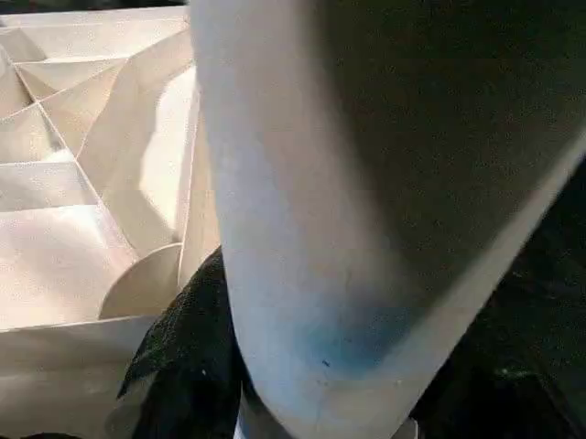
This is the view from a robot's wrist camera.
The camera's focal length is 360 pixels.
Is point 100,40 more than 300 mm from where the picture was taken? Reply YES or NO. YES
